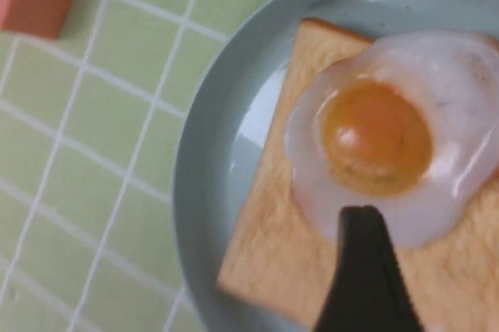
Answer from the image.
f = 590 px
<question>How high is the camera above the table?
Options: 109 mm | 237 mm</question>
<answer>237 mm</answer>
